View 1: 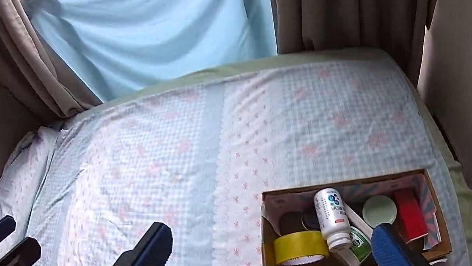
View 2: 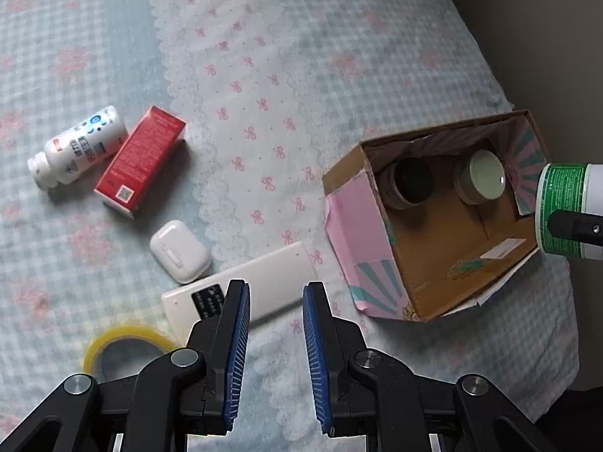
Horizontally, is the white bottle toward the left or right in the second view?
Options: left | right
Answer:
left
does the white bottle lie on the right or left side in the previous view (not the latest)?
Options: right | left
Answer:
right
